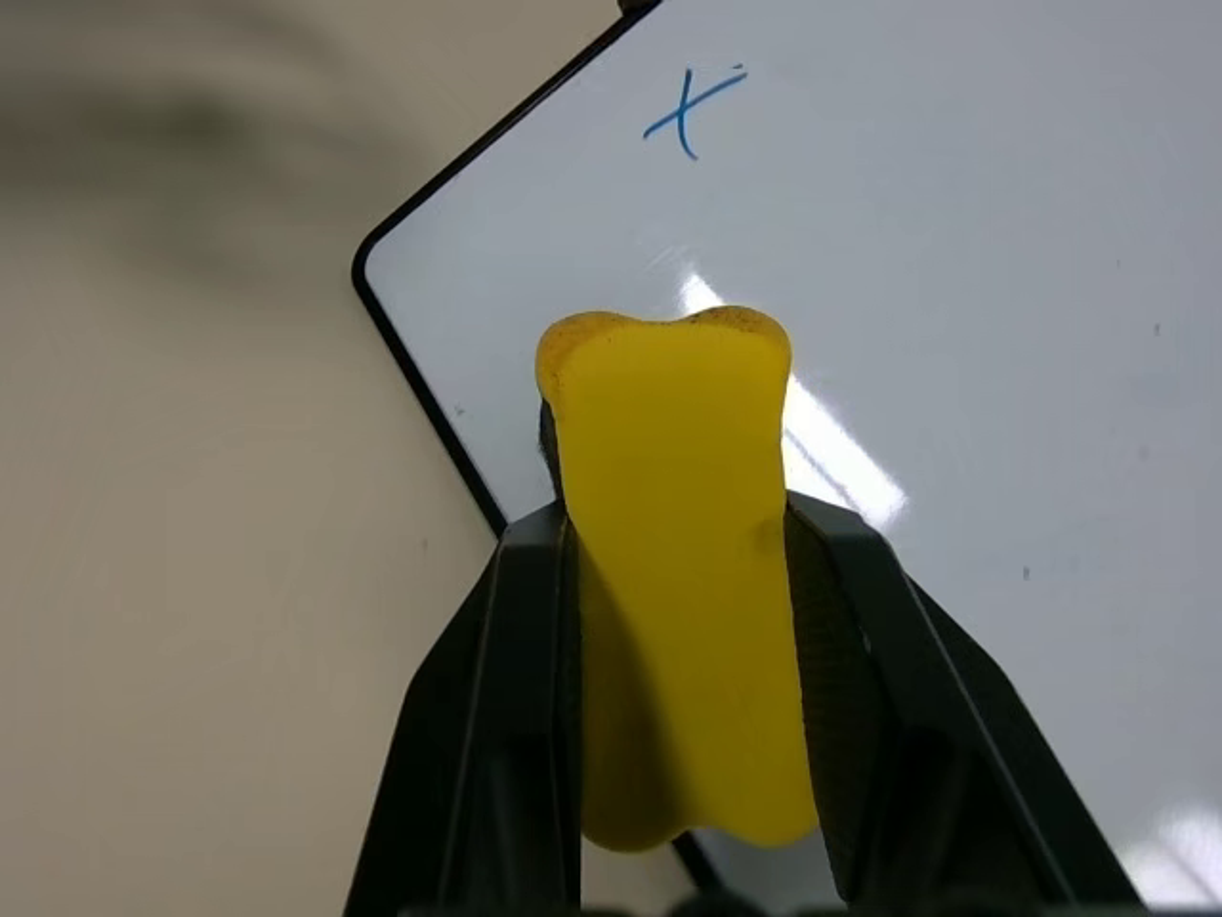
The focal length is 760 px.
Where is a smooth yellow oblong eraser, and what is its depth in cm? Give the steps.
Pixel: (663, 405)
Edges: (661, 323), (688, 829)
Apparent size = sqrt((688 - 661)^2 + (829 - 323)^2) = 507 px
Real size ≈ 6.2 cm
Depth = focal length * real size / apparent size = 760 * 6.2 / 507 = 9.3 cm
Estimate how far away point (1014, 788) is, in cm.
5.9
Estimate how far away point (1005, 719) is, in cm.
6.4
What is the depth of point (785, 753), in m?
0.091
